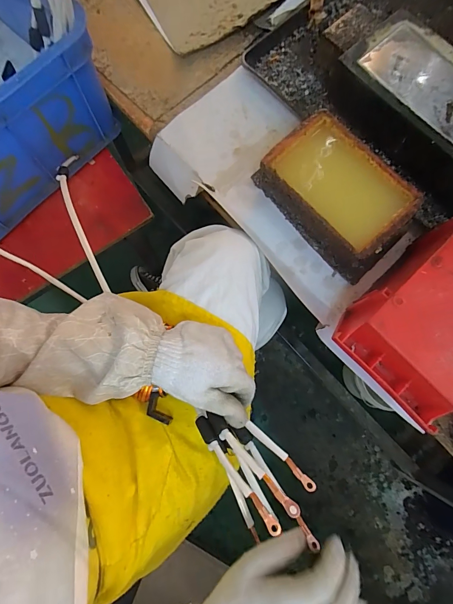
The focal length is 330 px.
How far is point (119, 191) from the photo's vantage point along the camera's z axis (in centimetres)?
60.4

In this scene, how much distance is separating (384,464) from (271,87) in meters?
1.217

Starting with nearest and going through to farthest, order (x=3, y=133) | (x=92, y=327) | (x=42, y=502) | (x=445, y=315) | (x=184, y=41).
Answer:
(x=42, y=502), (x=92, y=327), (x=445, y=315), (x=3, y=133), (x=184, y=41)

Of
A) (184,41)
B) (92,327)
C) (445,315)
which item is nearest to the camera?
(92,327)

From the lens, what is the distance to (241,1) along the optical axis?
2.044 feet

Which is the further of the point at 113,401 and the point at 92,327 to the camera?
the point at 113,401

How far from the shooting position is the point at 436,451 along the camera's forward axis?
1.148 m

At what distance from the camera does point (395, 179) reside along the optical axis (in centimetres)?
46.4

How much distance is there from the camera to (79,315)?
335 millimetres

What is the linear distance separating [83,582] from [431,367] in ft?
1.296

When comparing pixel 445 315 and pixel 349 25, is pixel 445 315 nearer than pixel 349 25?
Yes

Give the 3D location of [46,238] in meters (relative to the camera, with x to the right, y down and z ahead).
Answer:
(-0.309, -0.108, 0.564)

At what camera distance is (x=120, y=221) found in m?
0.586

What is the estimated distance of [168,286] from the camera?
45.0 centimetres

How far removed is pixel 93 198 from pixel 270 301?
37.1cm

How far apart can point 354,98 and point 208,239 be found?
32.8 centimetres

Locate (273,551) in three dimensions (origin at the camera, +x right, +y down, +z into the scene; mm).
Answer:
(46, 246, 324)

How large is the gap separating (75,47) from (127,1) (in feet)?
0.965

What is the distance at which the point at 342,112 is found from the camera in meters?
0.549

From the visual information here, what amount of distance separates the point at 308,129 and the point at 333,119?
0.041 meters

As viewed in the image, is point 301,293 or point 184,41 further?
point 184,41

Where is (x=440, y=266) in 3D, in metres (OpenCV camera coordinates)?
(0.250, -0.042, 0.383)

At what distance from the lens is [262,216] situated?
51.0cm
